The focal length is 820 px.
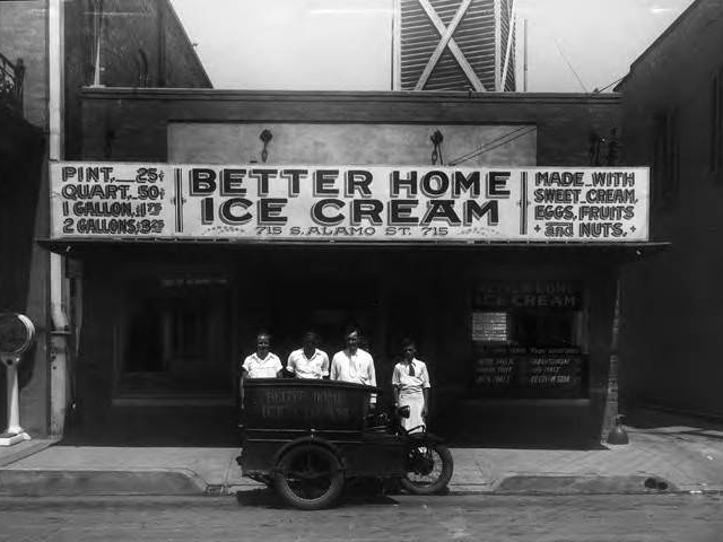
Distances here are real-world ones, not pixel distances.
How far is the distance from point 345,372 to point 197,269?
10.9ft

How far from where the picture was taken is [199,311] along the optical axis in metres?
12.6

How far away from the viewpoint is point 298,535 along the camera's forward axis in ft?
24.5

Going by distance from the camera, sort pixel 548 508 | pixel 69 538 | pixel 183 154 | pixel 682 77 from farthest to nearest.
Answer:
pixel 682 77
pixel 183 154
pixel 548 508
pixel 69 538

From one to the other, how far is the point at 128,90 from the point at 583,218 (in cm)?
714

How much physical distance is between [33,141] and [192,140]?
238cm

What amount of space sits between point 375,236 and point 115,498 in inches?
186

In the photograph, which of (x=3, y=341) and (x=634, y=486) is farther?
(x=3, y=341)

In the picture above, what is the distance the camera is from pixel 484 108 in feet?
42.5

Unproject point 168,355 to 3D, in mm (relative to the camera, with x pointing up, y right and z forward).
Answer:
(-1289, -2949, 12542)

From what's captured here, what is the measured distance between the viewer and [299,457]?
878 cm

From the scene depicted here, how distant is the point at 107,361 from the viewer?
1244 cm

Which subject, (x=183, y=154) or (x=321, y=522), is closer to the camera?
(x=321, y=522)

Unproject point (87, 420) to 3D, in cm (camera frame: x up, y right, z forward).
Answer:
(-225, -413, 1233)

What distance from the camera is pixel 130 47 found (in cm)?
1727

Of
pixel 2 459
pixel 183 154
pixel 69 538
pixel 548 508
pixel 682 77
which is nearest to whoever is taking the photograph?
pixel 69 538

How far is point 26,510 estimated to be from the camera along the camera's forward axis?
8.55 meters

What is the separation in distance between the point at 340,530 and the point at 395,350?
5198mm

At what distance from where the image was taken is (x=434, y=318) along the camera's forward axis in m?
12.7

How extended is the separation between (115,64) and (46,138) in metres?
4.09

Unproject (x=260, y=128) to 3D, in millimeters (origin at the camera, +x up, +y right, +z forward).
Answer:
(2271, -1607, 13032)

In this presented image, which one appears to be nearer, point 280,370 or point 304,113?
point 280,370

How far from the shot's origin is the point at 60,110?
12596 mm
